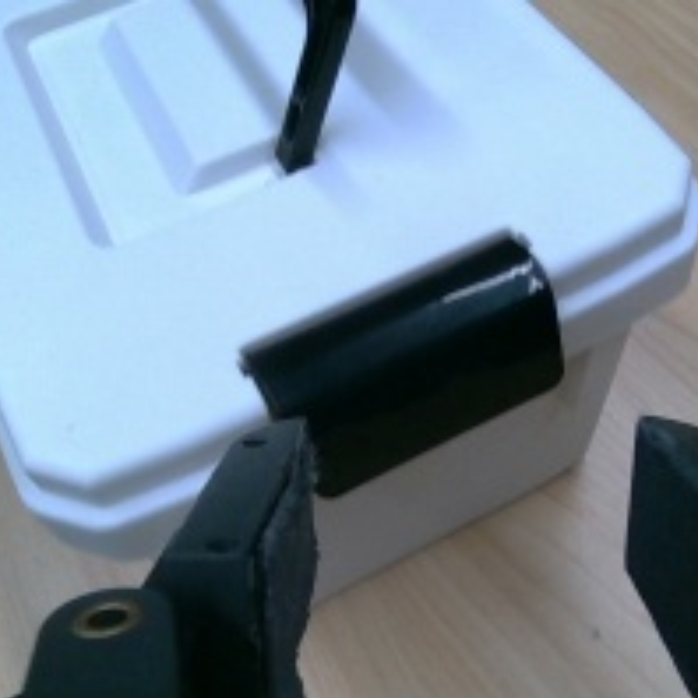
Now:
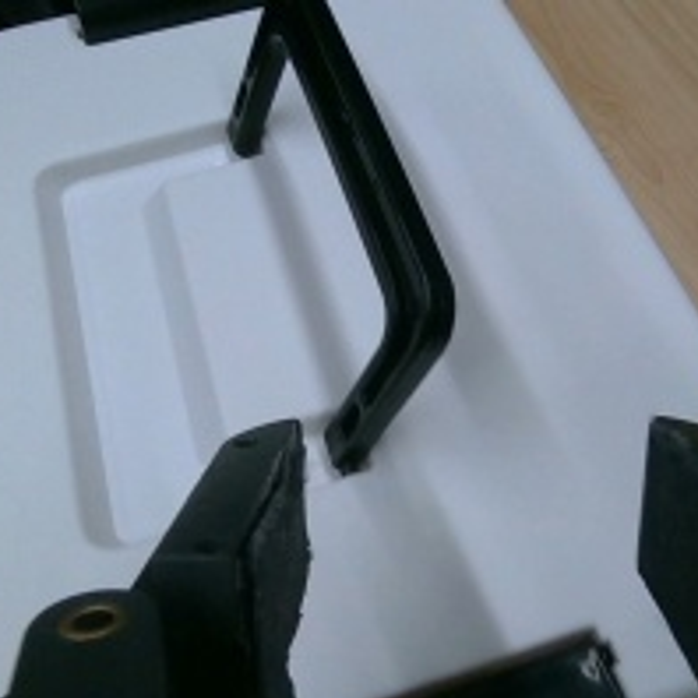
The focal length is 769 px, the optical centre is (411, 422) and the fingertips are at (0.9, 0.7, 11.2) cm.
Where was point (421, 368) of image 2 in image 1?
[338, 39]
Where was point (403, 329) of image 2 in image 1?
[319, 15]
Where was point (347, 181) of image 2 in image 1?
out of view
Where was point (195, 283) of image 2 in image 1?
[154, 77]
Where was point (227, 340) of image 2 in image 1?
[188, 108]
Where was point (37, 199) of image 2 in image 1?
[9, 44]
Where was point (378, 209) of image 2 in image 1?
out of view
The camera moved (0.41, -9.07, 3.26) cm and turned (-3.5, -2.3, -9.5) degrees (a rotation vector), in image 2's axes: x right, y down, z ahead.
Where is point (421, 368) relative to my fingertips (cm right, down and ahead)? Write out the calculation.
Match in image 1: (338, 39)
Lens distortion: small
Without the rotation = (338, 39) rotated by (3.5, 2.3, 9.5) degrees = (437, -25)
Parallax in y = -25 - 368 = -393 px
Pixels from centre = -25 - 422 = -447 px
Depth = (focal length × move down - pixels from centre × move ahead) / parallax = (769 × (-9.07) - (-447) × 3.26) / (-393) = (-6974.83 - (-1457.22)) / (-393) = -5517.61 / (-393) = 14.0 cm
Right of the camera = (x - centre x) × depth / focal length = (421 - 411) × 14.0 / 769 = 0.2 cm
Down from the camera = (y - centre y) × depth / focal length = (368 - 422) × 14.0 / 769 = -1.0 cm
From the fingertips = (right, down, depth) - fingertips = (0.2, -1.0, 14.0) - (0.9, 0.7, 11.2) = (-0.7, -1.7, 2.8) cm
Between the fingers? no
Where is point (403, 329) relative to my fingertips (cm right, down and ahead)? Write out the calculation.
Match in image 1: (319, 15)
Lens distortion: small
Without the rotation = (319, 15) rotated by (3.5, 2.3, 9.5) degrees = (422, -54)
Parallax in y = -54 - 329 = -383 px
Pixels from centre = -54 - 422 = -476 px
Depth = (focal length × move down - pixels from centre × move ahead) / parallax = (769 × (-9.07) - (-476) × 3.26) / (-383) = (-6974.83 - (-1551.76)) / (-383) = -5423.07 / (-383) = 14.2 cm
Right of the camera = (x - centre x) × depth / focal length = (403 - 411) × 14.2 / 769 = -0.1 cm
Down from the camera = (y - centre y) × depth / focal length = (329 - 422) × 14.2 / 769 = -1.7 cm
From the fingertips = (right, down, depth) - fingertips = (-0.1, -1.7, 14.2) - (0.9, 0.7, 11.2) = (-1.0, -2.4, 3.0) cm
Between the fingers? no
